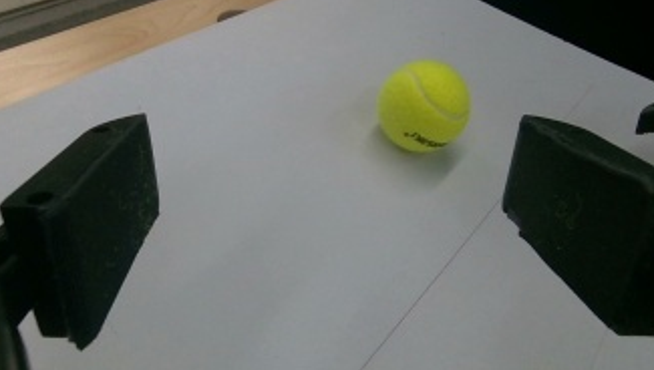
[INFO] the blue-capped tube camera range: Not visible.
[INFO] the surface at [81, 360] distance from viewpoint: 202 millimetres.
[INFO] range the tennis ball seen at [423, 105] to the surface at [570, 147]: 216 millimetres.
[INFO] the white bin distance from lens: No white bin in this image.
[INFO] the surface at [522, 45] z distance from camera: 479 millimetres.
